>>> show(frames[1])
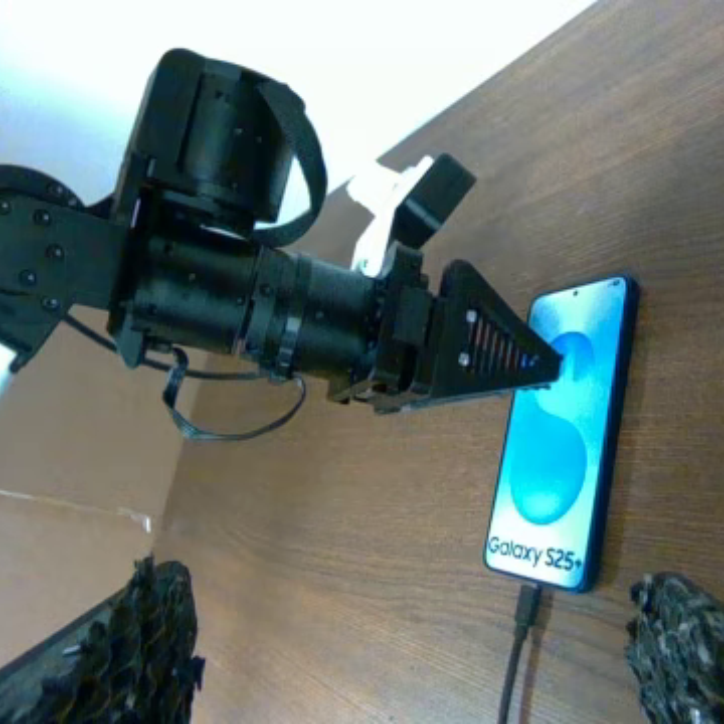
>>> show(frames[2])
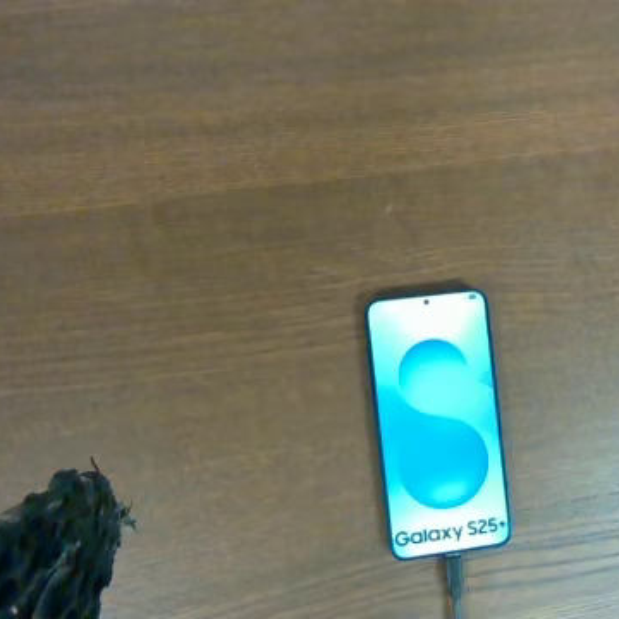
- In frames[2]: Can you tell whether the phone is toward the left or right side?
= right
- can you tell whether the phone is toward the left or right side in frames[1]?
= right
